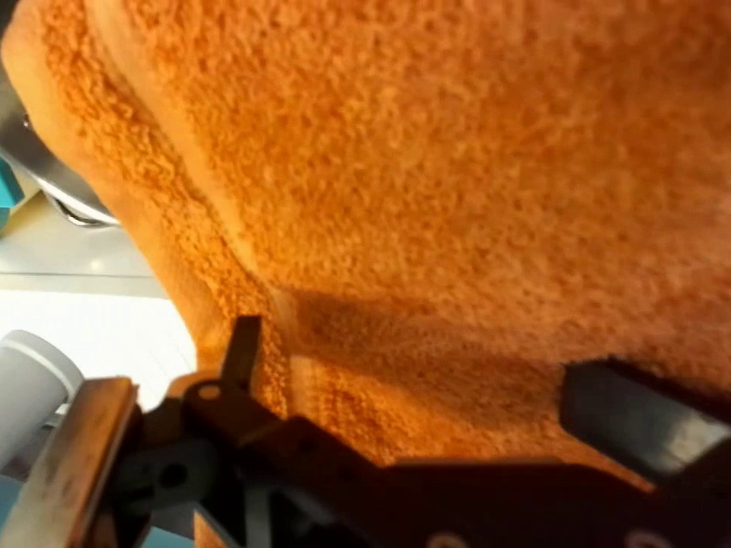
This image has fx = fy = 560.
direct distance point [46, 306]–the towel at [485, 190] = 225 millimetres
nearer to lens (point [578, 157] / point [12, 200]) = point [578, 157]
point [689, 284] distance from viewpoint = 110 millimetres
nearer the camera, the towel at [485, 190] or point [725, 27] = point [725, 27]
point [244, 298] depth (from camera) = 141 millimetres
